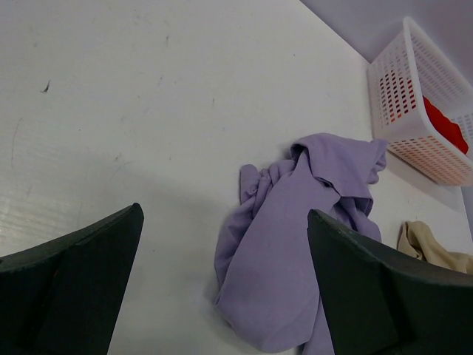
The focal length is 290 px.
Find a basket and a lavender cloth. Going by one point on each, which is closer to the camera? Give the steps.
Basket: at (411, 69), depth ≈ 47.2 cm
Lavender cloth: at (268, 299), depth ≈ 24.8 cm
Compare the depths: 24.8 < 47.2
Answer: lavender cloth
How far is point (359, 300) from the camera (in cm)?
8.7
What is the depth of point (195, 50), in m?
0.348
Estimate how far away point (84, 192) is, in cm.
23.4
